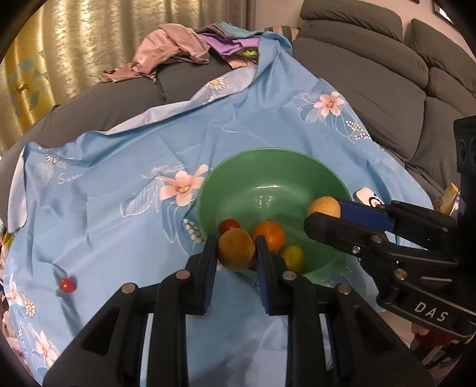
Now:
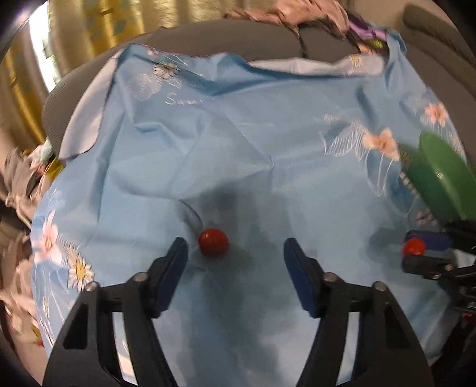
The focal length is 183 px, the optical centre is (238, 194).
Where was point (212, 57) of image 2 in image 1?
[77, 140]
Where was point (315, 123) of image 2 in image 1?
[140, 181]
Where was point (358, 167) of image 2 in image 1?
[156, 219]
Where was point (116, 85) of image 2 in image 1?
[27, 176]
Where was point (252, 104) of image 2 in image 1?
[106, 172]
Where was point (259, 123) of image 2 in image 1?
[100, 195]
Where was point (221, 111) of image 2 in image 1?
[85, 186]
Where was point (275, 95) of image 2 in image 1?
[126, 156]
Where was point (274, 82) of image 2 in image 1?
[134, 138]
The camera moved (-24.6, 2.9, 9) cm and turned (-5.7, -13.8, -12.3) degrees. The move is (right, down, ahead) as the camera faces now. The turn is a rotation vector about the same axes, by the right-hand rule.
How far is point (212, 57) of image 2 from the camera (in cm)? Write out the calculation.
In image 1: (77, 140)
Lens distortion: too large to triangulate
Estimated depth: about 30.7 cm
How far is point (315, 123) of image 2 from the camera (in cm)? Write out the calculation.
In image 1: (140, 181)
Lens distortion: too large to triangulate
Estimated depth: about 28.9 cm
